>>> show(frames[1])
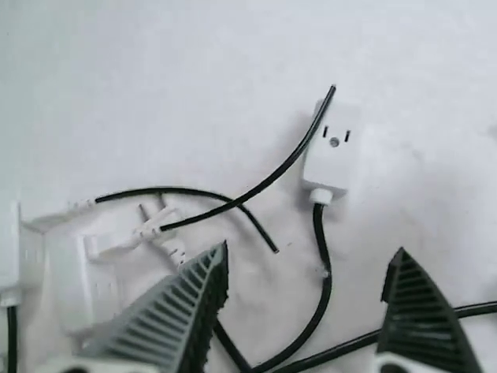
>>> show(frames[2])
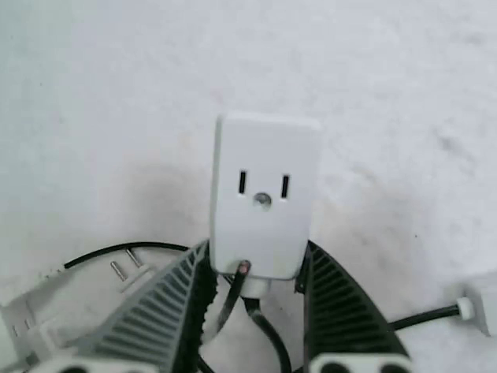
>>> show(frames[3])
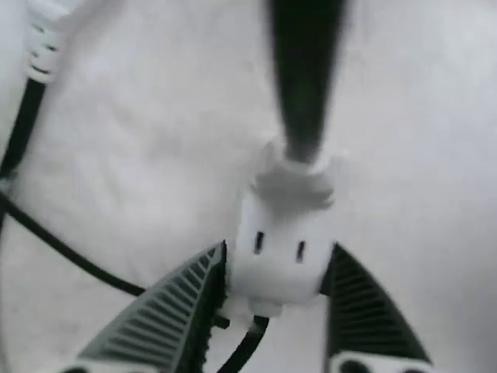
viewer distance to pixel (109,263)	13 cm
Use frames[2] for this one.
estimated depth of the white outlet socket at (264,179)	10 cm
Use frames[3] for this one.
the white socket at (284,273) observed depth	11 cm
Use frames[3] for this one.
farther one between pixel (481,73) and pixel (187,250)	pixel (187,250)
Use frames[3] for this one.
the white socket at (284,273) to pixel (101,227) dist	7 cm
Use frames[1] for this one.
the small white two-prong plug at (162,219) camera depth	20 cm
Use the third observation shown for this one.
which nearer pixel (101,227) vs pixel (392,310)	pixel (392,310)
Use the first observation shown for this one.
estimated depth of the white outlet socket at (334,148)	19 cm
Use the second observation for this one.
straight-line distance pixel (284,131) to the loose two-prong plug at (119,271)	16 cm
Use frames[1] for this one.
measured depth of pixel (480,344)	18 cm
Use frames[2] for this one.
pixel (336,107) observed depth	20 cm
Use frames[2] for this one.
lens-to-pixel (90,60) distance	22 cm
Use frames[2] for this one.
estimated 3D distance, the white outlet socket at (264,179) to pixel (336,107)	12 cm
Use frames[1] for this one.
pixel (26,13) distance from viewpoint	27 cm
